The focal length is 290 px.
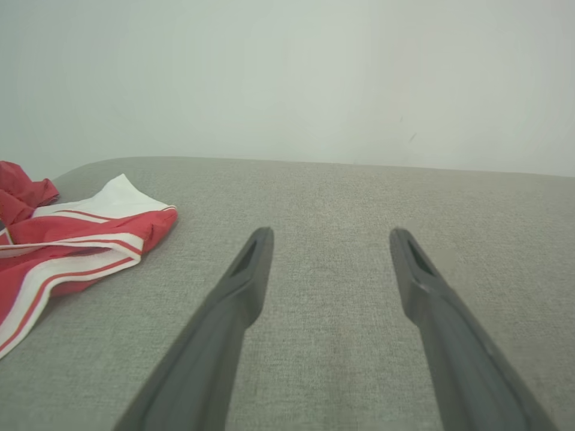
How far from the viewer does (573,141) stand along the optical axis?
555 mm

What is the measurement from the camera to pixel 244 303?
0.265 feet

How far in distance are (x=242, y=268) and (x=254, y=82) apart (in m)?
0.539

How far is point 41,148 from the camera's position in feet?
2.131

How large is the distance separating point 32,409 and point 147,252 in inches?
4.89

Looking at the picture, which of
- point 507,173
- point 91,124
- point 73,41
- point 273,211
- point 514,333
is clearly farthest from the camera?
point 91,124

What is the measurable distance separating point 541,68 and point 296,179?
548 mm

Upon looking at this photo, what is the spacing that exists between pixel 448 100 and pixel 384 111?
0.129 m

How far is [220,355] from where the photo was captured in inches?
2.62

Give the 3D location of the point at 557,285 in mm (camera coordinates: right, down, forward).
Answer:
(231, 60, 212)

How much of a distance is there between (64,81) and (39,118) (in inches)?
4.17

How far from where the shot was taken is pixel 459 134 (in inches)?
22.48

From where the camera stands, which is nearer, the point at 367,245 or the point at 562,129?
the point at 367,245

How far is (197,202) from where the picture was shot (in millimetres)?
325

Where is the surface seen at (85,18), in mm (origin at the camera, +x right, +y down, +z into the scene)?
(-345, -339, 522)

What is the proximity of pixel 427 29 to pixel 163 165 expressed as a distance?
49.9cm

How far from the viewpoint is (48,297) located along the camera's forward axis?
202 mm

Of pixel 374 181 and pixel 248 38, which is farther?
pixel 248 38

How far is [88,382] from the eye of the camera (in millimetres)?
172

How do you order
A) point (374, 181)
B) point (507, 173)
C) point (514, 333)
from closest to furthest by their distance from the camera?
point (514, 333), point (374, 181), point (507, 173)

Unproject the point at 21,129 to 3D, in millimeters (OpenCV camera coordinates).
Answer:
(-544, -177, 631)

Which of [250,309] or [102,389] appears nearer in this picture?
[250,309]

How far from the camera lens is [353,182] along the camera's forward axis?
0.369 metres
